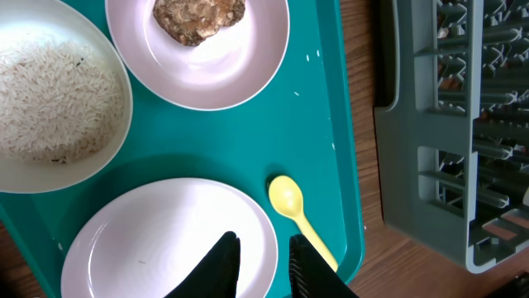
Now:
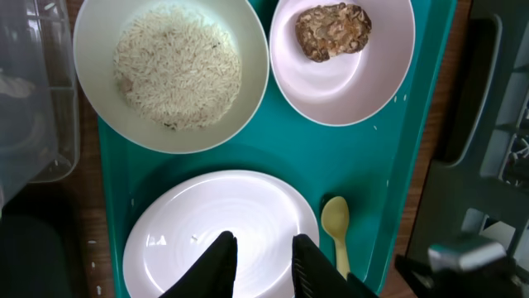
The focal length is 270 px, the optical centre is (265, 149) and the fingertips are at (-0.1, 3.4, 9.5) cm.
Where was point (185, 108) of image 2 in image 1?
[65, 137]
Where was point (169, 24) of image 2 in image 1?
[16, 55]
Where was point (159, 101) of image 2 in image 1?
[34, 139]
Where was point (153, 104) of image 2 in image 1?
[28, 144]
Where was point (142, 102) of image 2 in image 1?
[16, 145]
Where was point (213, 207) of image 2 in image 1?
[148, 226]
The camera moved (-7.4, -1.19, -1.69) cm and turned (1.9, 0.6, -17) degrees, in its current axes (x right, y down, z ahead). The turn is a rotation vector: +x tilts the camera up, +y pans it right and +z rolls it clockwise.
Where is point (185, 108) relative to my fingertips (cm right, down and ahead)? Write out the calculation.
Same point in image 1: (65, 137)
Lens distortion: small
Corrected for the turn = (65, 137) rotated by (-1.9, -0.6, 17) degrees = (73, 87)
Parallax in x = 73 - 185 = -112 px
Pixels from centre = 73 - 265 = -192 px
Depth = (focal length · move right - pixels from centre · move ahead) / parallax = (270 · (-7.4) - (-192) · (-1.69)) / (-112) = (-1998 - 324.48) / (-112) = -2322.48 / (-112) = 20.7 cm
Right of the camera = (x - centre x) · depth / focal length = (185 - 265) · 20.7 / 270 = -6.1 cm
Down from the camera = (y - centre y) · depth / focal length = (108 - 149) · 20.7 / 270 = -3.1 cm
From the fingertips = (right, down, depth) - fingertips = (-6.1, -3.1, 20.7) - (-0.1, 3.4, 9.5) = (-6.0, -6.5, 11.2) cm
Between the fingers? no
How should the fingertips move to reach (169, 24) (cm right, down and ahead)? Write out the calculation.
Same point in image 1: (16, 55)
Lens distortion: small
Corrected for the turn = (16, 55) rotated by (-1.9, -0.6, 17) degrees = (52, -4)
Parallax in x = 52 - 169 = -117 px
Pixels from centre = 52 - 265 = -213 px
Depth = (focal length · move right - pixels from centre · move ahead) / parallax = (270 · (-7.4) - (-213) · (-1.69)) / (-117) = (-1998 - 359.97) / (-117) = -2357.97 / (-117) = 20.2 cm
Right of the camera ≈ -7.3 cm
Down from the camera ≈ -9.5 cm
From the fingertips = (right, down, depth) - fingertips = (-7.3, -9.5, 20.2) - (-0.1, 3.4, 9.5) = (-7.2, -12.9, 10.7) cm
Between the fingers? no
